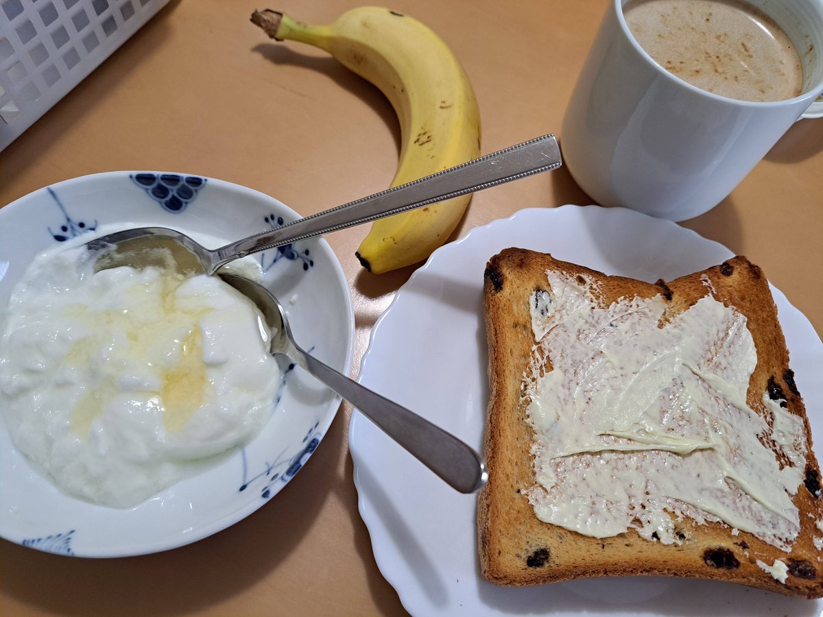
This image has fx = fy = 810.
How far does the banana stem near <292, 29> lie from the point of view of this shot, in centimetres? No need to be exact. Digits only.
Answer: 34
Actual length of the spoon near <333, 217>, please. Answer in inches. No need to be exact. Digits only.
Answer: 6
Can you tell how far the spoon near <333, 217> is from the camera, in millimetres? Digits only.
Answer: 267
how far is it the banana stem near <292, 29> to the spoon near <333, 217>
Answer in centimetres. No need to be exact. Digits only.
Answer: 12
